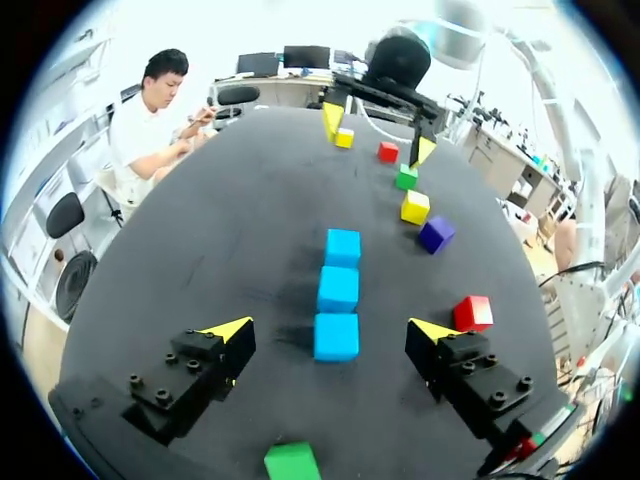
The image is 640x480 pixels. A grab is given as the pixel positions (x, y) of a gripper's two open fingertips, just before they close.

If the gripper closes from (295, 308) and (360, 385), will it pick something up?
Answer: Yes

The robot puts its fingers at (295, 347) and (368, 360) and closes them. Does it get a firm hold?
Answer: Yes

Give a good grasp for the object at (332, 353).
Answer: [[298, 340], [365, 341]]

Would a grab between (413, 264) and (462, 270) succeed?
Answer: No

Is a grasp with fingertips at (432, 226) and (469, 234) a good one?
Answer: No

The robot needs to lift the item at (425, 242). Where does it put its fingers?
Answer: [[413, 231], [451, 247]]

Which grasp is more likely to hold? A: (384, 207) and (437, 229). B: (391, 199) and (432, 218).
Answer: B

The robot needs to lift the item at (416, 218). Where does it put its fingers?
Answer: [[394, 206], [429, 218]]

